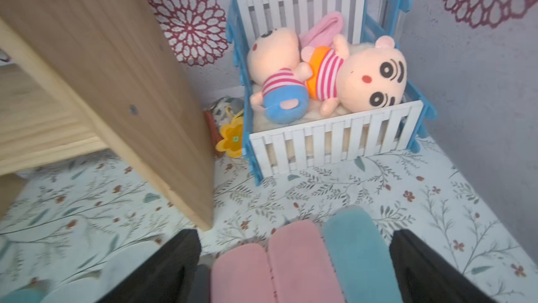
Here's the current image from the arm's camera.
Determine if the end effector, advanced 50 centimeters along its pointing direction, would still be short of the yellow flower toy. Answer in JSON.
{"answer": false}
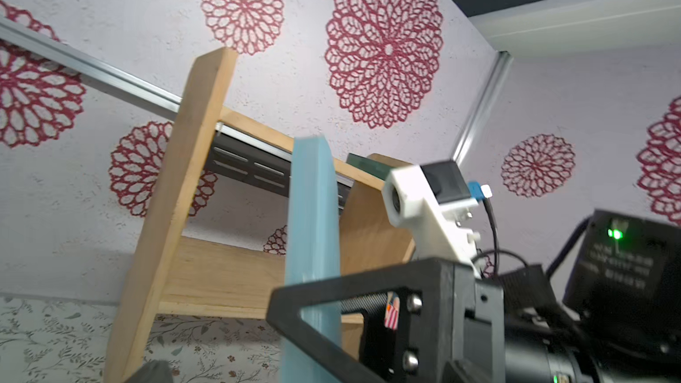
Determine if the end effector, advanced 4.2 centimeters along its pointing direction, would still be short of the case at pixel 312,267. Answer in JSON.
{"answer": true}
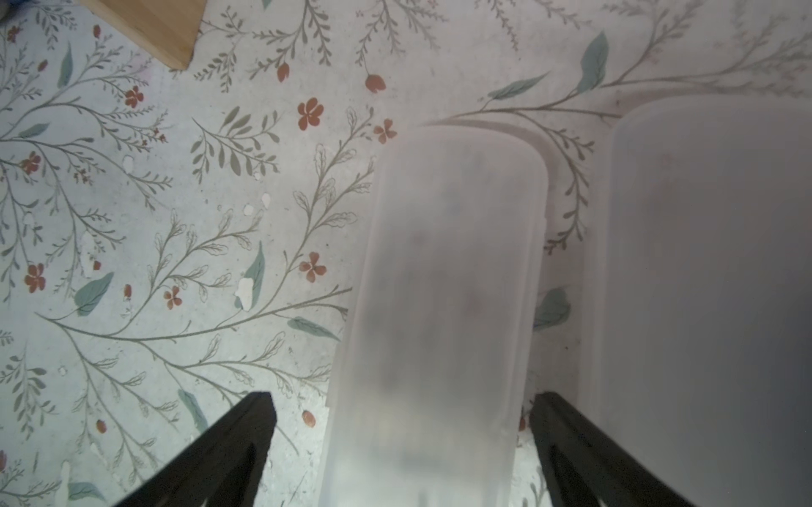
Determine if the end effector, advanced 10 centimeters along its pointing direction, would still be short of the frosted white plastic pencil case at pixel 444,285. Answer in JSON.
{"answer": false}
